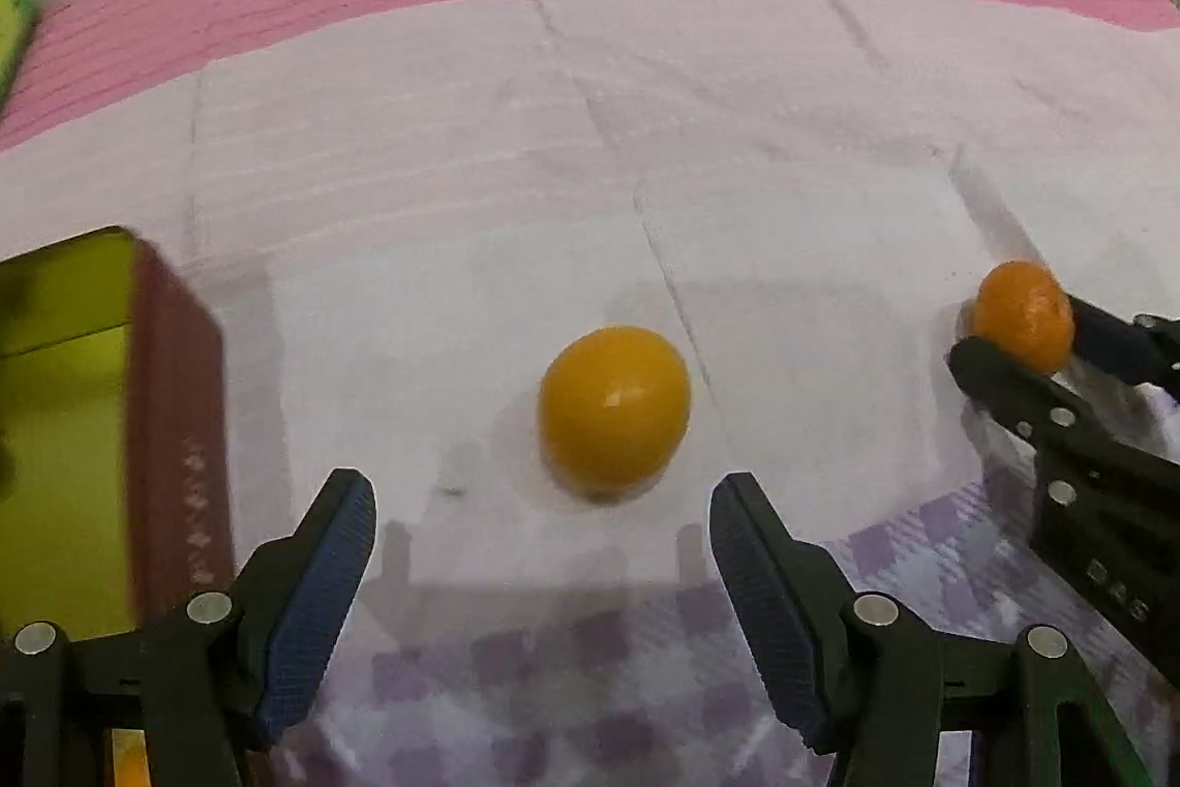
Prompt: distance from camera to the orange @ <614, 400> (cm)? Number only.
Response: 13.6

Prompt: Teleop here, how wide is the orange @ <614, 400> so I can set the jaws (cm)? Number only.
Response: 3.4

